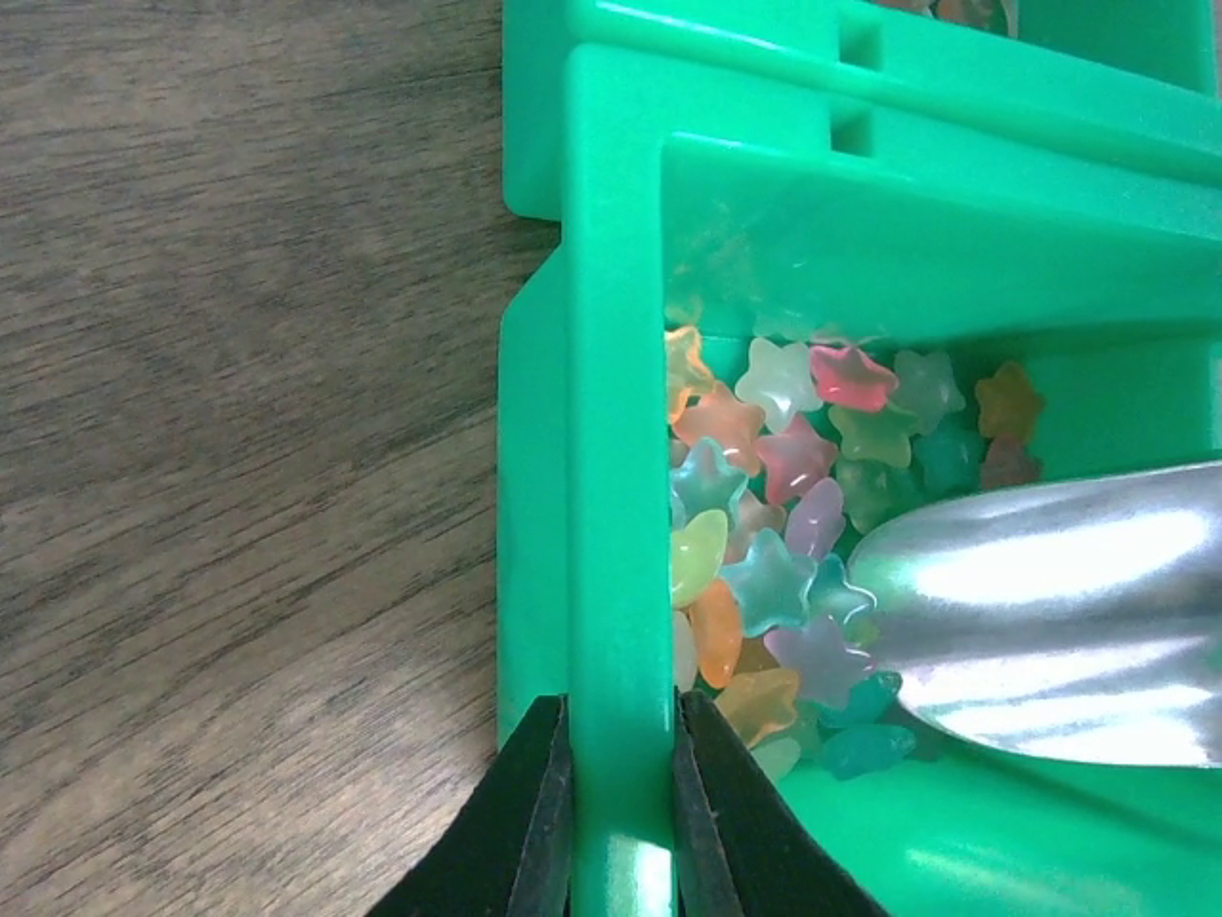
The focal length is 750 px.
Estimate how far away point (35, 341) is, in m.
0.12
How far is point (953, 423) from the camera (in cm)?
18.8
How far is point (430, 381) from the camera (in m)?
0.15
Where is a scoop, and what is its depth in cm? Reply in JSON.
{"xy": [1051, 619], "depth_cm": 14.8}
